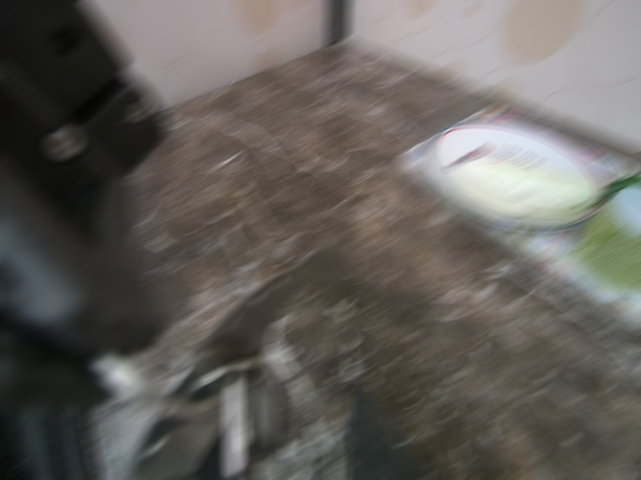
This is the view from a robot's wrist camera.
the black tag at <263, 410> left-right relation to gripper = left
